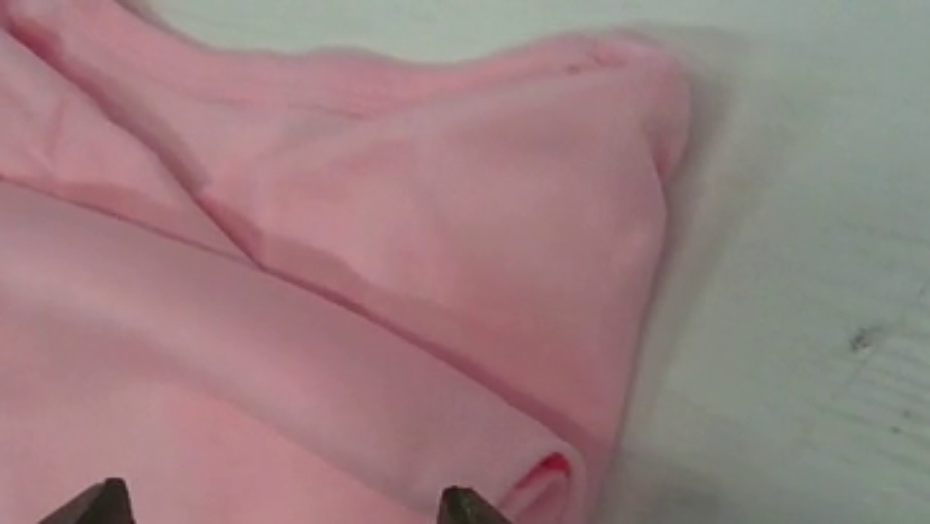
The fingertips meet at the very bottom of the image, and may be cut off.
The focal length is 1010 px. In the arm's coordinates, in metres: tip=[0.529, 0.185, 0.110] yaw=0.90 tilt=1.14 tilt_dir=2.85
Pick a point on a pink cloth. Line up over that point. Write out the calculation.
Pink cloth: at (291, 294)
Spot straight below the gripper: (534, 518)
Error right in the image: about -0.045 m
Error up in the image: about 0.049 m
Image right, in the arm's axes = (cos(yaw), sin(yaw)) = (cos(0.90), sin(0.90)) = (0.622, 0.783)
Image up, in the arm's axes = (-sin(yaw), cos(yaw)) = (-0.783, 0.622)
Move = error right * image right + error up * image up = -0.045 * (0.622, 0.783) + 0.049 * (-0.783, 0.622) = (-0.066, -0.005) m
Goal = tip + move = (0.529, 0.185) + (-0.066, -0.005) = (0.463, 0.180) m
Distance to move = sqrt((-0.066)^2 + (-0.005)^2) = 0.066 m
Lined up already (within 0.02 m)? 0.066 >= 0.02, so no
